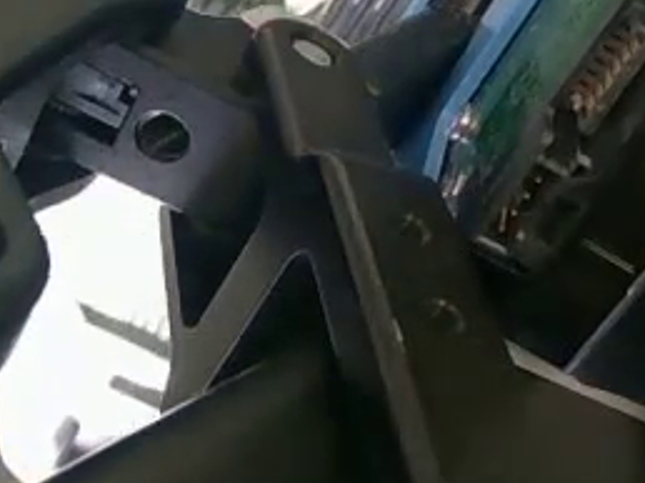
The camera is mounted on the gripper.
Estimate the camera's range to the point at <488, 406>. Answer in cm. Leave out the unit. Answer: 7.3
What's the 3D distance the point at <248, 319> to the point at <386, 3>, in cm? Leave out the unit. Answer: 41.1
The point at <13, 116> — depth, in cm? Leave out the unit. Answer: 9.0
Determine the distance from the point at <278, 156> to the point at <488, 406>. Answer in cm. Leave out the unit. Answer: 3.5
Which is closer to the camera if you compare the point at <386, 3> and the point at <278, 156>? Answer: point at <278, 156>
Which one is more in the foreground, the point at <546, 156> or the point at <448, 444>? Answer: point at <448, 444>
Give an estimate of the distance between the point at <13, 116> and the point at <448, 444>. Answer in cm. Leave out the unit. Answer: 4.8
